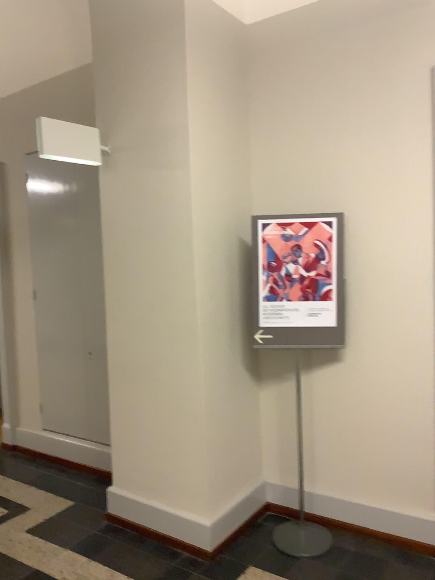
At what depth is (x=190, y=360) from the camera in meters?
2.58

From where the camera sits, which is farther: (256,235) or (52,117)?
(52,117)

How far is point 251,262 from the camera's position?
2.79 meters

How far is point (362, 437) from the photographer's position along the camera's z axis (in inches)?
107

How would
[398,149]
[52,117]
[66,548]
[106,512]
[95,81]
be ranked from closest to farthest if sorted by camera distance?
[398,149]
[66,548]
[106,512]
[95,81]
[52,117]

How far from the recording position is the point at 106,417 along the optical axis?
11.9 feet

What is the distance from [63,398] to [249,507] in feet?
6.08

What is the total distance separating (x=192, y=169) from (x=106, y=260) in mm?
845

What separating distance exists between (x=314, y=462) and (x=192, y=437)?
2.67 ft

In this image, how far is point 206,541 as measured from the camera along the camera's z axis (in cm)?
258

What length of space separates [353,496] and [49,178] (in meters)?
3.15

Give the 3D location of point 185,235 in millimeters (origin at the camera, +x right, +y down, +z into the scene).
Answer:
(-161, -252, 2541)

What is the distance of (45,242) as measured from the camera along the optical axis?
13.0 feet

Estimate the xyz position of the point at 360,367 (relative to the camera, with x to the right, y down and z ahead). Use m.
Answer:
(0.80, 0.47, 2.71)

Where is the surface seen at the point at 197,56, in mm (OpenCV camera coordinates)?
(-101, -1177, 2510)

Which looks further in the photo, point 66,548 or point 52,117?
point 52,117

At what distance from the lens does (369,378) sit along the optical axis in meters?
2.68

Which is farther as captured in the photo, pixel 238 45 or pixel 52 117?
pixel 52 117

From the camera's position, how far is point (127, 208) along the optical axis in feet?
9.09

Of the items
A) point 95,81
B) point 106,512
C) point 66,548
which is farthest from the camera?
point 95,81

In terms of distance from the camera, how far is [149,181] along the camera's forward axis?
2.68m

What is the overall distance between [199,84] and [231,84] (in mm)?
344

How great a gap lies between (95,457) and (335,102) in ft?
9.88
